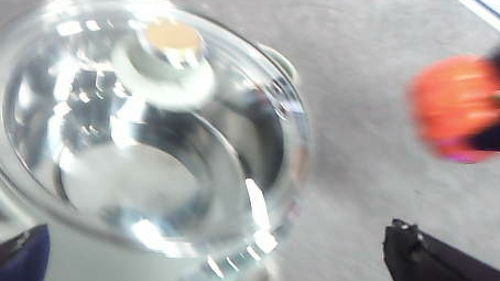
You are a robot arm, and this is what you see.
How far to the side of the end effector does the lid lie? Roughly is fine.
7 cm to the left to line up with the lid.

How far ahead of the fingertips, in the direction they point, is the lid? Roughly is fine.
Roughly 35 cm ahead of the tips.

